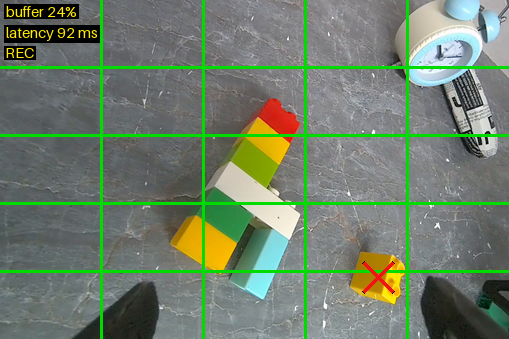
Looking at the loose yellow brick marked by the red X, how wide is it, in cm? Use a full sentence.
For the loose yellow brick marked by the red X, the width is 3.9cm.
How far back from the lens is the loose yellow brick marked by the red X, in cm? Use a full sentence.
The distance from the camera to the loose yellow brick marked by the red X comes out to 22.8cm.
